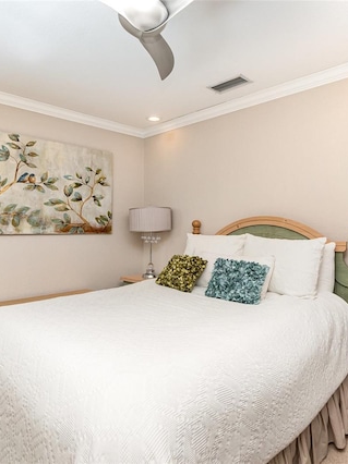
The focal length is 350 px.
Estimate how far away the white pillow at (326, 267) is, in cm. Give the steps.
Edge pixels: (329, 242), (325, 291)
Physical span ≈ 36.8 cm
Apparent span = sqrt((329 - 325)^2 + (291 - 242)^2) = 49 px
Depth = focal length * physical span / apparent span = 350 * 36.8 / 49 = 262.9 cm
